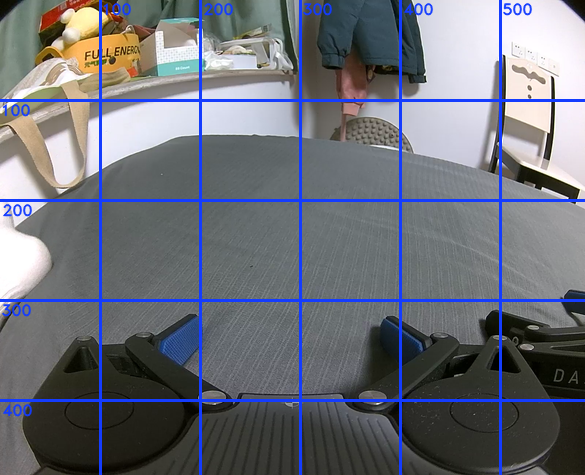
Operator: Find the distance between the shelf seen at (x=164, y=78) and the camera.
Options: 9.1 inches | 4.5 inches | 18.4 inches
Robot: 18.4 inches
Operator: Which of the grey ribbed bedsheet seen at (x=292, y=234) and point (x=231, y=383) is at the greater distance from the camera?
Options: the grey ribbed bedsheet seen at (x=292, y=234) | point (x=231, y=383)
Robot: the grey ribbed bedsheet seen at (x=292, y=234)
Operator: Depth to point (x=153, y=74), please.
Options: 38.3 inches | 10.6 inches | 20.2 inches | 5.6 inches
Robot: 20.2 inches
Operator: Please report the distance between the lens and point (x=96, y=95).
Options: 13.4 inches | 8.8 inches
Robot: 13.4 inches
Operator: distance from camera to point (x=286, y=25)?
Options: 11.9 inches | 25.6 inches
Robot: 25.6 inches
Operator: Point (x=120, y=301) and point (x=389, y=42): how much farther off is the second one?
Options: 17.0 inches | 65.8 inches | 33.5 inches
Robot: 17.0 inches
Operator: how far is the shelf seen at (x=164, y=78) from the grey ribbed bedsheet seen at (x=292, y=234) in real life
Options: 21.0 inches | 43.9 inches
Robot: 21.0 inches
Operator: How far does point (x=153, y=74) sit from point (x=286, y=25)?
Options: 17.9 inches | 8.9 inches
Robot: 17.9 inches
